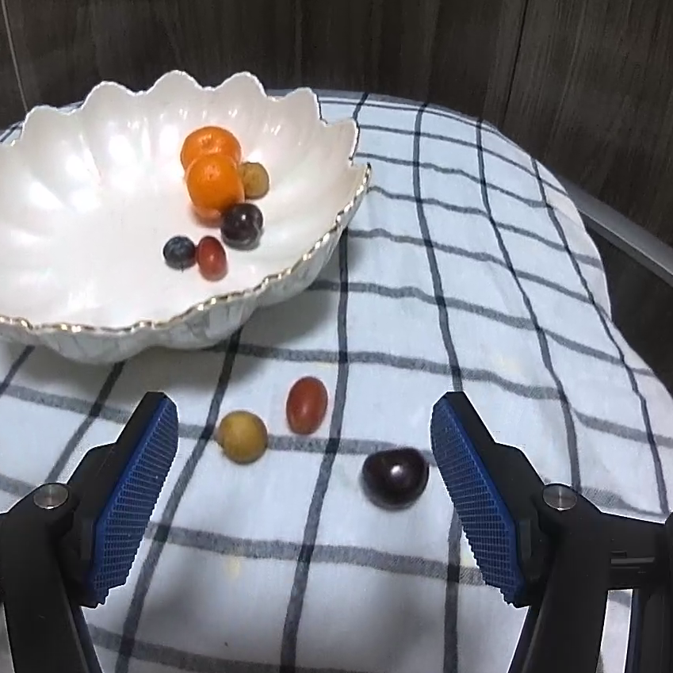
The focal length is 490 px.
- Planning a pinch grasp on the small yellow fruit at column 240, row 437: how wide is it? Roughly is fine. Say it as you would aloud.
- two centimetres
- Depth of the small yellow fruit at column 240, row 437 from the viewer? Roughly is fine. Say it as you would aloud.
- twenty centimetres
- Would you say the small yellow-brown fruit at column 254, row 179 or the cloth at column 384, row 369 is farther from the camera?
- the small yellow-brown fruit
